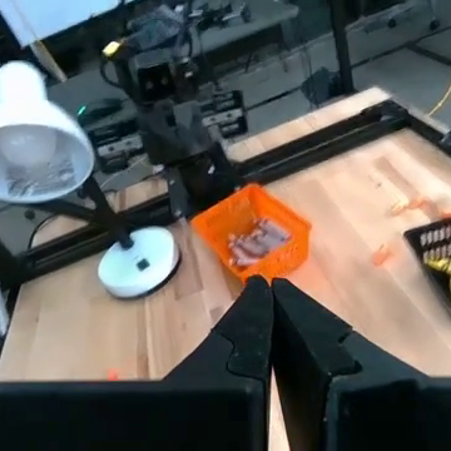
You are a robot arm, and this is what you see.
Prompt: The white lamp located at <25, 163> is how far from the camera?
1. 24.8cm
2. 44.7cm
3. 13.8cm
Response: 2

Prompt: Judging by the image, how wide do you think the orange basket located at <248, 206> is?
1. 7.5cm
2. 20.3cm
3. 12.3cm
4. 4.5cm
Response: 3

